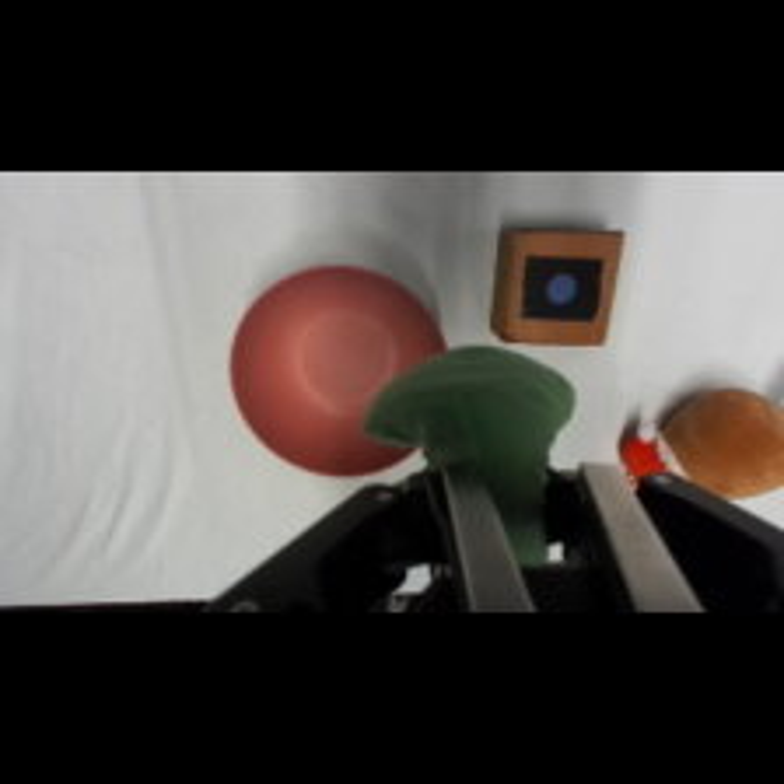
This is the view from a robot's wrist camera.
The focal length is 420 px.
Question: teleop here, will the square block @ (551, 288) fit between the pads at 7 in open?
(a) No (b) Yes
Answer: b

